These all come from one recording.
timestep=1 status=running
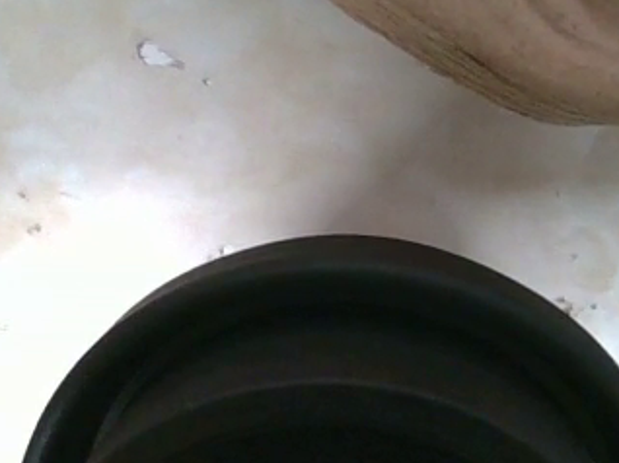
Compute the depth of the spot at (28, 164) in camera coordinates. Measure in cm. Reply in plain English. The distance between the camera and the spot at (28, 164) comes out to 20.4 centimetres.
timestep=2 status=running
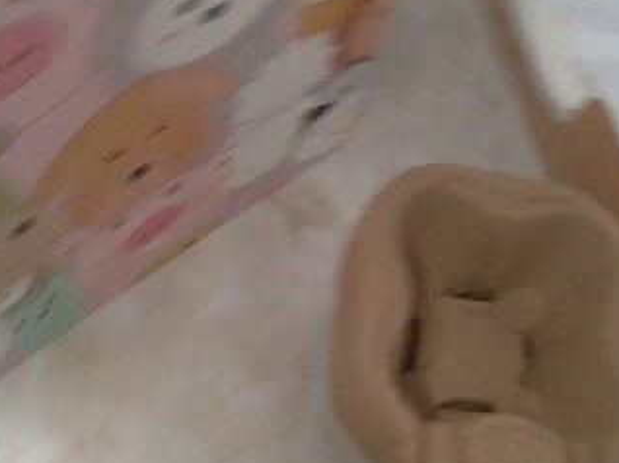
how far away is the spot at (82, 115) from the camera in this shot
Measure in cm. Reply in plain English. As far as I can tell, the spot at (82, 115) is 20.1 centimetres from the camera.
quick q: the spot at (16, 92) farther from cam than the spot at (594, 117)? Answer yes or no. no
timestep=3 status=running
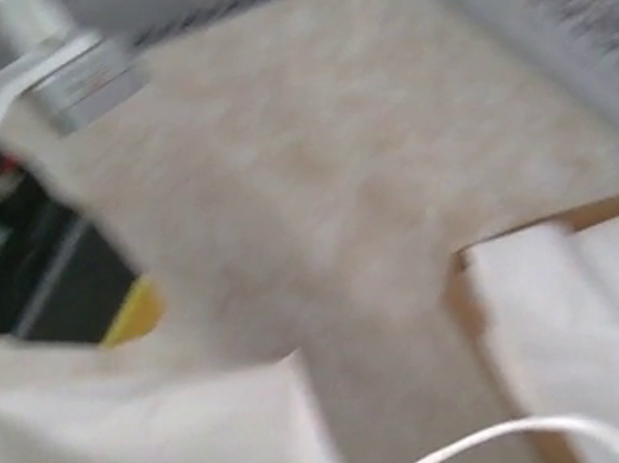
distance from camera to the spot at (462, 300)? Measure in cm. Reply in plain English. Along the camera's viewing axis, the spot at (462, 300) is 56.9 centimetres out.
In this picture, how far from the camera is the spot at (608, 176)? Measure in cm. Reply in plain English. The spot at (608, 176) sits 71.0 centimetres from the camera.
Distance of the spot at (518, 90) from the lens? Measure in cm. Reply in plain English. The spot at (518, 90) lies at roughly 78.2 centimetres from the camera.
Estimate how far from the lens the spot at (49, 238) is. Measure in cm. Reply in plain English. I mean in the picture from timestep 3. The camera sees the spot at (49, 238) at a depth of 30.0 centimetres.
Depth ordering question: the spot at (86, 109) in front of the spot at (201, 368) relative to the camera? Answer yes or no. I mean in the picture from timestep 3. yes
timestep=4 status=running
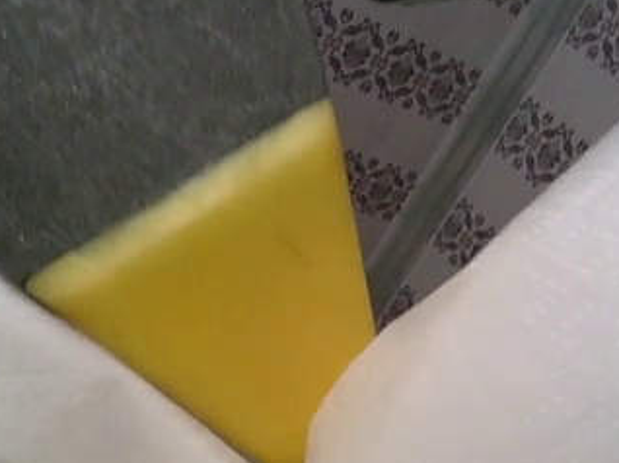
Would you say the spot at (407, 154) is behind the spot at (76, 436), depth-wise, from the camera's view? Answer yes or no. yes
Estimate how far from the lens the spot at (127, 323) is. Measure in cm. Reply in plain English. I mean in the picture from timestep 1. The distance between the camera and the spot at (127, 323) comes out to 9.4 centimetres.
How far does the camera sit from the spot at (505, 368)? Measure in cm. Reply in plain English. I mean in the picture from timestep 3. The z-distance from the camera to the spot at (505, 368) is 53.0 centimetres.
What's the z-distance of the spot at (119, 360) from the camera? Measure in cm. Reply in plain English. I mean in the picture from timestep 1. The spot at (119, 360) appears at a camera distance of 9.4 centimetres.
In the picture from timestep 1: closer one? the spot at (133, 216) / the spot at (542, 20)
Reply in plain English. Of the spot at (133, 216) and the spot at (542, 20), the lower depth value goes to the spot at (542, 20).
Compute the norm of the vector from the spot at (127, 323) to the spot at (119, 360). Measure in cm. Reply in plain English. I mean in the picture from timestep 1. Going straight from the spot at (127, 323) to the spot at (119, 360) covers 0.5 centimetres.
